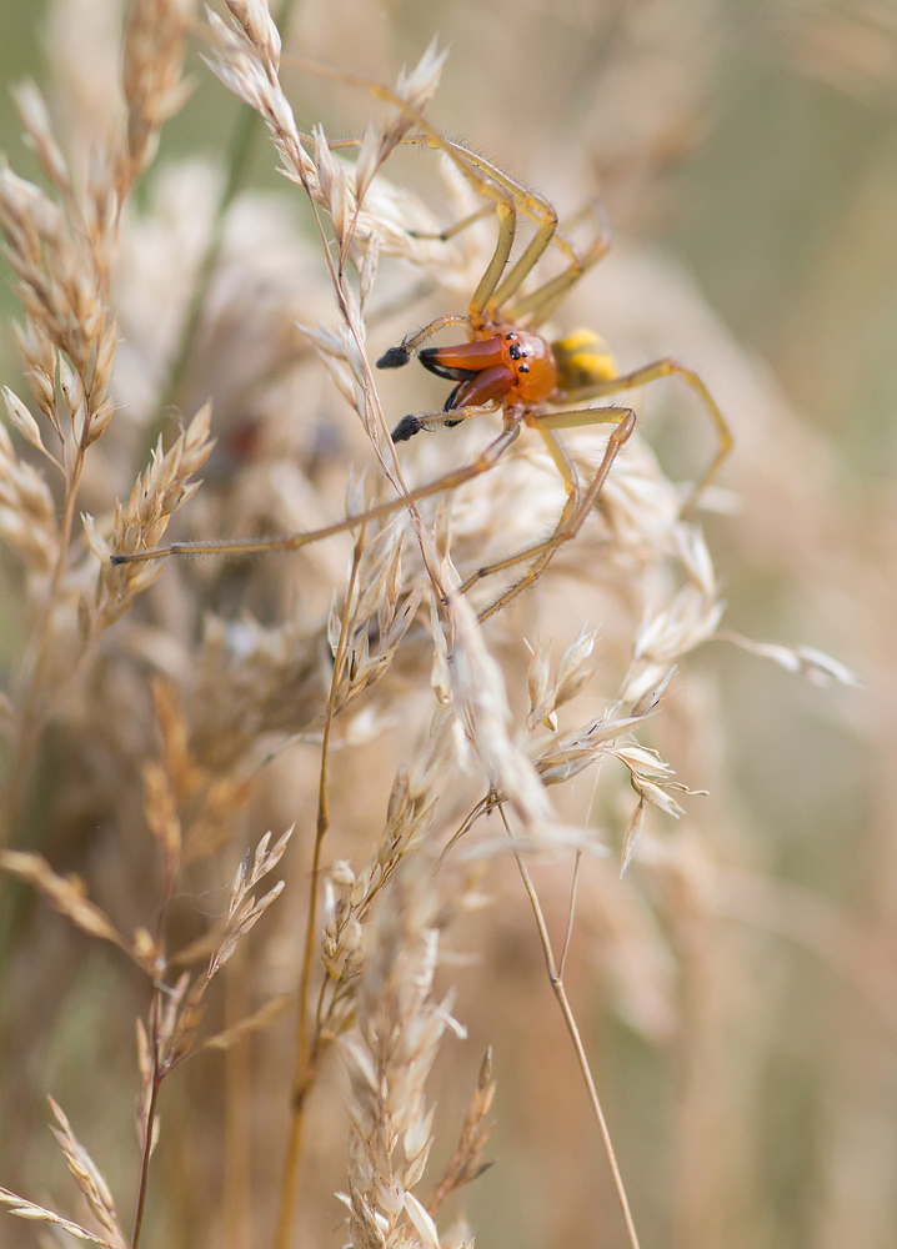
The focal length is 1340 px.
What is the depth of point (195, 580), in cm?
7.5
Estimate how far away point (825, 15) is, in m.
0.100
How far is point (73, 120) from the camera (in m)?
0.089
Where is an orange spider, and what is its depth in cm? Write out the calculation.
Location: (502, 364)
Opposite edges: (482, 618), (522, 189)
Apparent span = sqrt((522 - 482)^2 + (618 - 189)^2) = 431 px
True span: about 2.4 cm
Depth = focal length * true span / apparent span = 1340 * 2.4 / 431 = 7.5 cm
